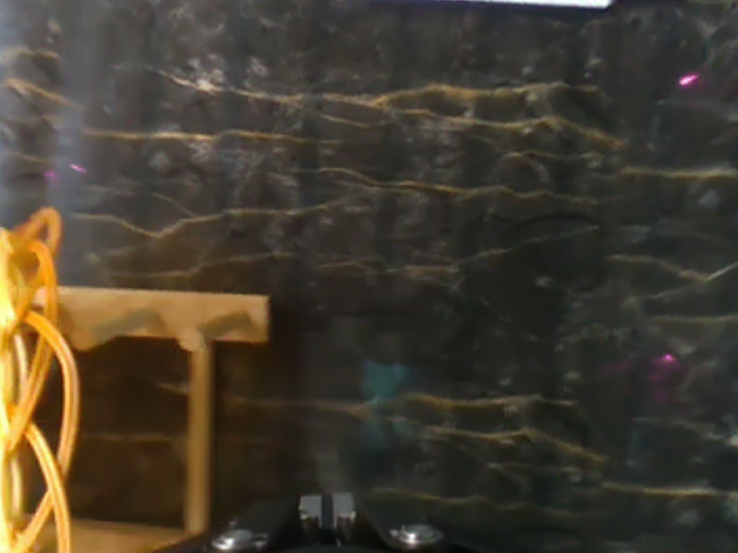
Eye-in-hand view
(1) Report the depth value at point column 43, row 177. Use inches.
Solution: Depth: 17.9in.
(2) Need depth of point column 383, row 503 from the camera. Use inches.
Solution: About 17.8in.
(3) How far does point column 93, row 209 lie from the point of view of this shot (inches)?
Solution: The depth is 17.9in.
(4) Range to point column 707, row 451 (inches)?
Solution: Roughly 17.3in.
